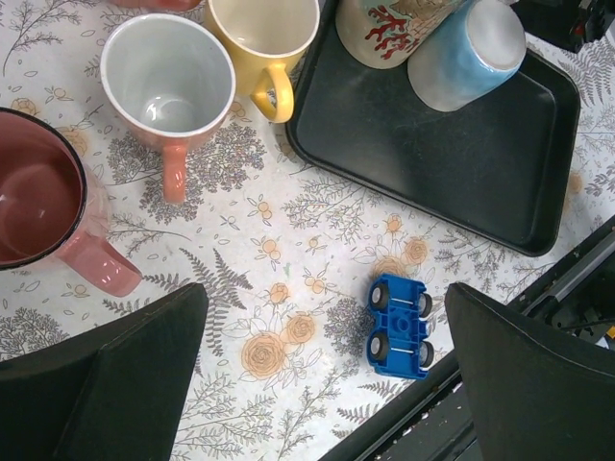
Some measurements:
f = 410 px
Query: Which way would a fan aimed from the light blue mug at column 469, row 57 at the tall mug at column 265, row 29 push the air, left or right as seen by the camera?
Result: left
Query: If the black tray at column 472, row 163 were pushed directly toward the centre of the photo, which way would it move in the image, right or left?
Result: left
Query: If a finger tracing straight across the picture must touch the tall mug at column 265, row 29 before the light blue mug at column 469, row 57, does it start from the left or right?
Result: left
